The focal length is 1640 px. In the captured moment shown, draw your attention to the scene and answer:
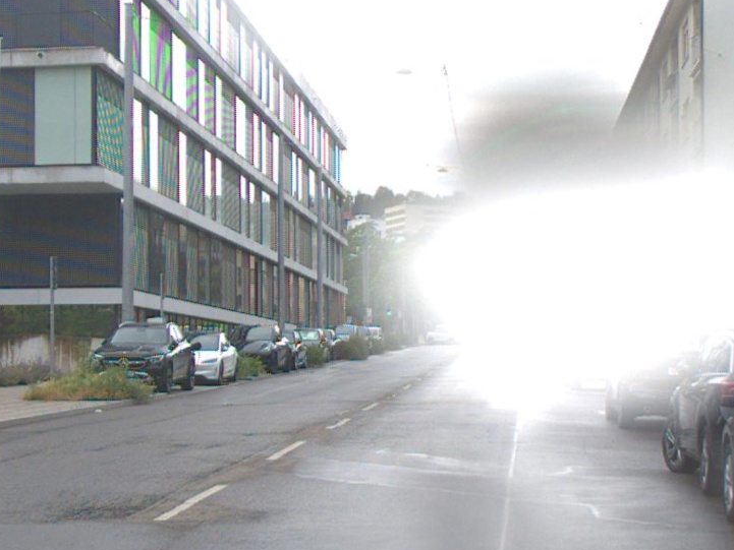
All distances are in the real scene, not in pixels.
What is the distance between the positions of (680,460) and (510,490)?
2.86 metres

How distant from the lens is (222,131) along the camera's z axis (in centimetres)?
7605

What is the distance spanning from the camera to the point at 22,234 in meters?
56.2

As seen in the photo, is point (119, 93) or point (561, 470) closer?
point (561, 470)

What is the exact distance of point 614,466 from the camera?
61.8 ft

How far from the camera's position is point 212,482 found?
657 inches

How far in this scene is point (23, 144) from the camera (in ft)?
176

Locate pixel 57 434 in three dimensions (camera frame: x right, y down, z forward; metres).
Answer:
(-4.68, 2.31, 24.94)

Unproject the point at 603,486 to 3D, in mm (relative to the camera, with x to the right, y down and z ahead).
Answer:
(2340, 2000, 16190)

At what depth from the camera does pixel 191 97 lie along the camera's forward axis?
226 feet

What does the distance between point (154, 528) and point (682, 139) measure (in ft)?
166

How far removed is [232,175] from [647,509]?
6516cm

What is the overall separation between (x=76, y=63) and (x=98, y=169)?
11.0 ft

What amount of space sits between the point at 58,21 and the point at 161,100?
5.96m

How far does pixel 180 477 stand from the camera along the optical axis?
17.4 metres

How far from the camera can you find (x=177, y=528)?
12859 mm

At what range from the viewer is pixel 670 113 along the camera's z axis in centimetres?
6551

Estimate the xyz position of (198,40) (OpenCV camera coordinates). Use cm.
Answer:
(-702, -928, 6871)

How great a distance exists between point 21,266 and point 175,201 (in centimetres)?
1006
